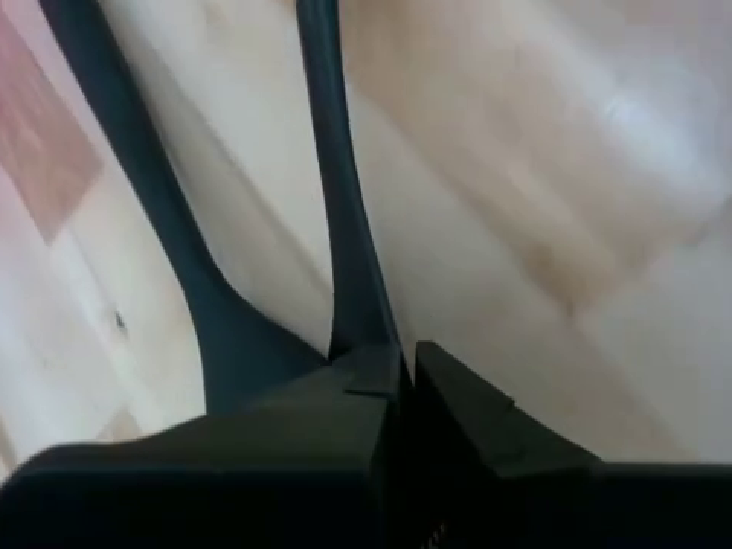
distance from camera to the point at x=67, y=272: 19.5 cm.
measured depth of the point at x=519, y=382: 12.5 cm.
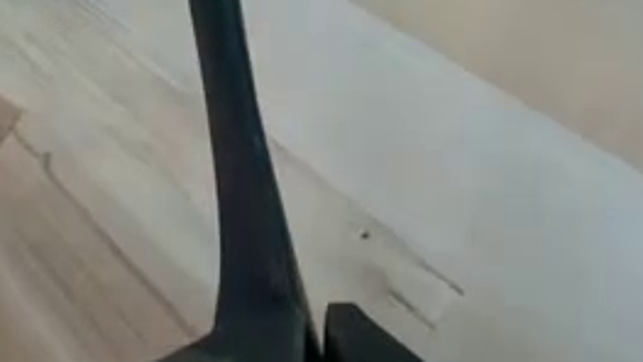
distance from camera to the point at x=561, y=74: 19.8 cm.
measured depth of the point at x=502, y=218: 19.1 cm.
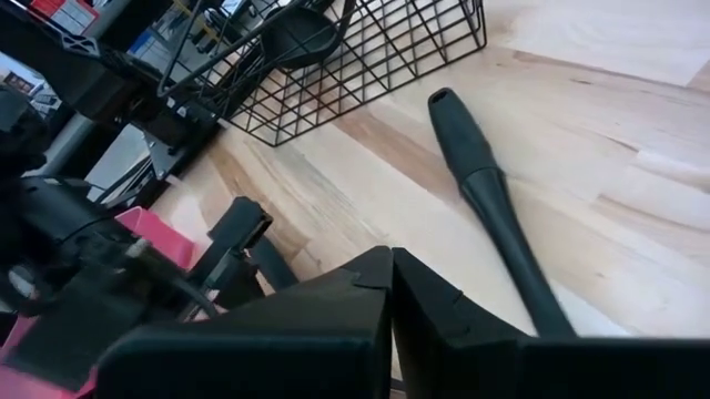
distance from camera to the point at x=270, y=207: 35.6 cm.
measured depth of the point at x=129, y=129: 74.9 cm.
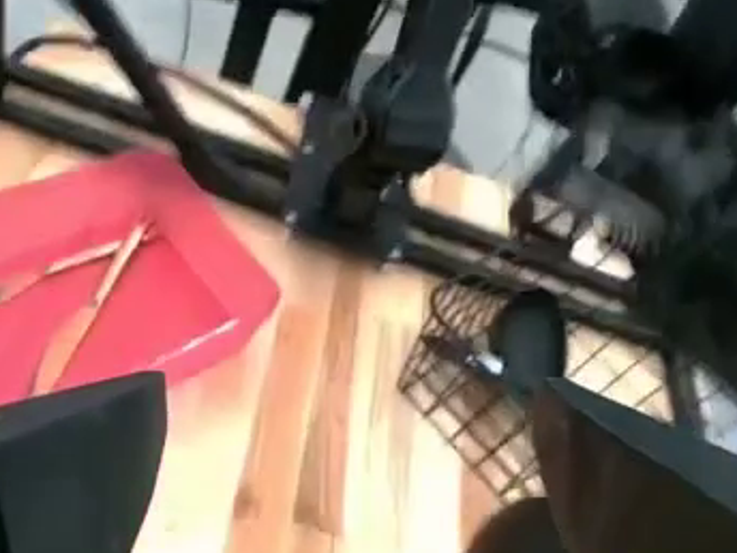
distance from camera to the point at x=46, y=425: 6.9 cm.
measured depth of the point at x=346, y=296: 64.4 cm.
